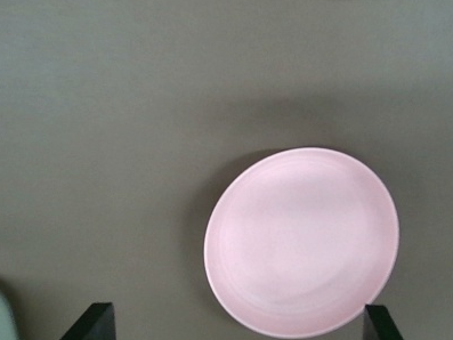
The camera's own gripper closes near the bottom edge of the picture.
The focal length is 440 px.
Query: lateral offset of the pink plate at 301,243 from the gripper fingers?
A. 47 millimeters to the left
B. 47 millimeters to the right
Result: B
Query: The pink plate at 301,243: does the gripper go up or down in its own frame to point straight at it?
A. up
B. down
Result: B
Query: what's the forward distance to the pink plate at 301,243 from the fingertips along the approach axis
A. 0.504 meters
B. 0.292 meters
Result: B
